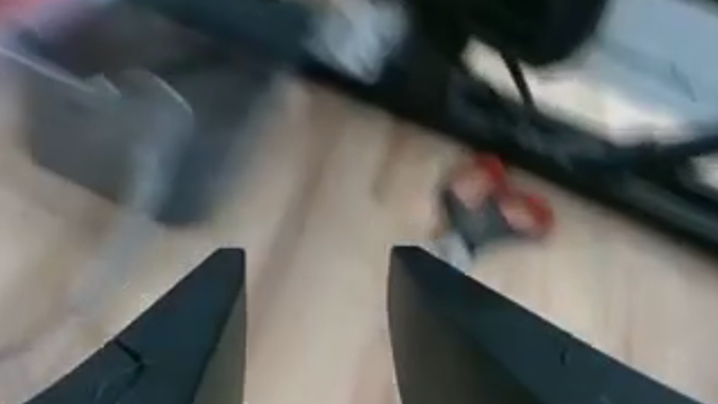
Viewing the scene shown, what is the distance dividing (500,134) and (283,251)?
20.7cm

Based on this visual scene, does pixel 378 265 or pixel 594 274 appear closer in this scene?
pixel 378 265

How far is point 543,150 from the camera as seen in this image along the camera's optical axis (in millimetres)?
548

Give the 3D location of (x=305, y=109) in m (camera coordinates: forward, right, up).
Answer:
(0.518, -0.039, 0.066)

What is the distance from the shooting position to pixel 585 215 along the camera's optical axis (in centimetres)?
54.6

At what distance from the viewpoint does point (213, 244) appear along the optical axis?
1.334 ft

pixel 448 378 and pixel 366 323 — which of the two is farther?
pixel 366 323

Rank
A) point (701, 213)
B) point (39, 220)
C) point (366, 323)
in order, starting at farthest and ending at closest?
point (701, 213) → point (366, 323) → point (39, 220)

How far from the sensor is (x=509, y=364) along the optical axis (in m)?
0.073

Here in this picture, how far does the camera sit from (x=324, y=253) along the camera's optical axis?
432 mm

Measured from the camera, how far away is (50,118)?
385mm

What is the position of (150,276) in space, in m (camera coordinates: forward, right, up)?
(0.377, -0.110, -0.039)

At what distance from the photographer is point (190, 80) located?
1.612 ft

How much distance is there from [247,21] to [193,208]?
161 millimetres

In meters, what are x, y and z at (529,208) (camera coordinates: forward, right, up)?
(0.517, 0.113, -0.003)

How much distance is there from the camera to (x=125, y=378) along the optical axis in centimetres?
6.5

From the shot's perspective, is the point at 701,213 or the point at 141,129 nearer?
the point at 141,129

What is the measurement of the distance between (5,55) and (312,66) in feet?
0.777

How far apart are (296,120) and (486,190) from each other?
138 mm

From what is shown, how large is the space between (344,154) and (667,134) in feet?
0.738

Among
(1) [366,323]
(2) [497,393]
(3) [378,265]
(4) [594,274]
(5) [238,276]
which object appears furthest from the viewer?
(4) [594,274]

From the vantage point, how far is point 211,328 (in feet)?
0.252

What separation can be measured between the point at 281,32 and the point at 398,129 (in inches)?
4.34
